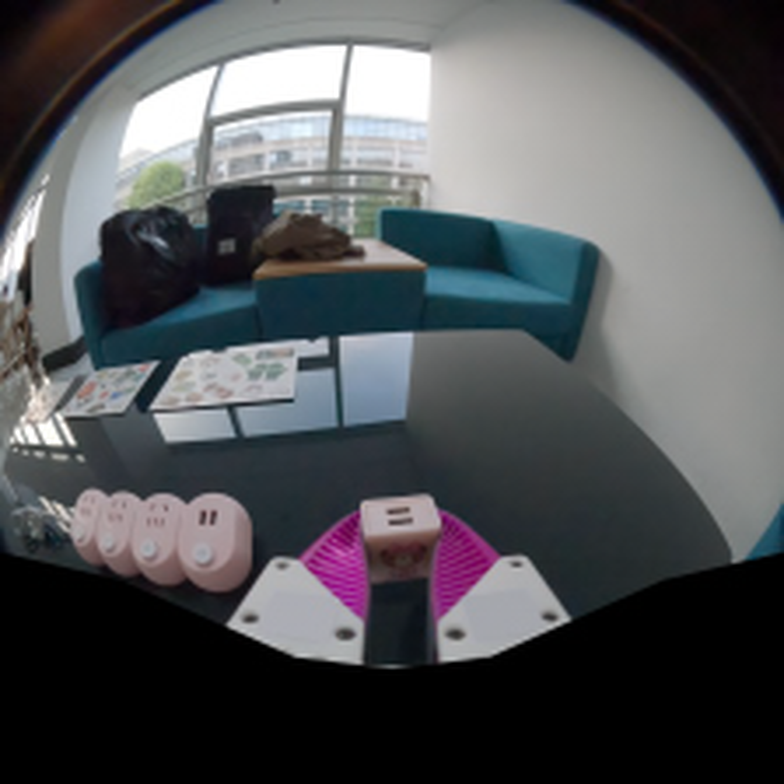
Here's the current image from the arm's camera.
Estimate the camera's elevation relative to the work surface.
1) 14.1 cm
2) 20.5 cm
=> 2
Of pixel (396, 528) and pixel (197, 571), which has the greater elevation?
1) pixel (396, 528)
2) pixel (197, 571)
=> 1
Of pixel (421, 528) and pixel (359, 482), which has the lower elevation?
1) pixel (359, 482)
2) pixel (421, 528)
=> 1
